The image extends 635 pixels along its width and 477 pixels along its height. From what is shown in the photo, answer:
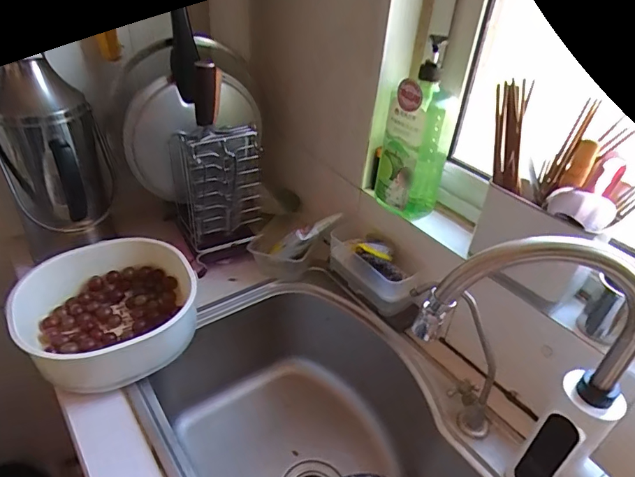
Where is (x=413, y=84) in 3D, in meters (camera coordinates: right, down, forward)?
(0.142, -0.227, 0.683)

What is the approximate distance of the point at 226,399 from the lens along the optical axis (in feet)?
2.84

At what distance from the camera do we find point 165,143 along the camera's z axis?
2.819 feet

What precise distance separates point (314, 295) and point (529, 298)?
14.73 inches

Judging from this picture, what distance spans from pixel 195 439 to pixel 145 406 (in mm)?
220

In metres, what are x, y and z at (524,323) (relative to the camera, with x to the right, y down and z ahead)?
(0.326, 0.134, 0.730)

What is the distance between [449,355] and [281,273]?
339mm

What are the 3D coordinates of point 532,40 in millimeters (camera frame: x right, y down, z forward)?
(336, -308, 723)

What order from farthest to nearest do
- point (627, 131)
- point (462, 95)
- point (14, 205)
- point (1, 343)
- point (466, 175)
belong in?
1. point (1, 343)
2. point (14, 205)
3. point (466, 175)
4. point (462, 95)
5. point (627, 131)

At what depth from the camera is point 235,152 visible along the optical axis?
786mm

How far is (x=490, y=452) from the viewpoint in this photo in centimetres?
62.7

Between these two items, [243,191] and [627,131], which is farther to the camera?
[243,191]

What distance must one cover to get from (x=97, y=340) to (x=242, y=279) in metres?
0.27

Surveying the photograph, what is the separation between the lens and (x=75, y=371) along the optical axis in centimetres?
61.1

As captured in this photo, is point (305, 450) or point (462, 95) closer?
point (462, 95)

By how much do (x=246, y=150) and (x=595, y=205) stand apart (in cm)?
53.1

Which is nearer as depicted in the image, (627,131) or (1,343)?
(627,131)

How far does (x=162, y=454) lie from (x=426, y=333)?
1.261 ft

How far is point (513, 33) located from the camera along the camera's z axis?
27.65 inches

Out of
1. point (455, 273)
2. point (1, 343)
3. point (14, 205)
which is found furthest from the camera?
point (1, 343)

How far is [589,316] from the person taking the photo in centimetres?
58.4

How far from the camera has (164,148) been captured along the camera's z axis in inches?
34.90

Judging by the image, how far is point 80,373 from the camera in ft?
2.02
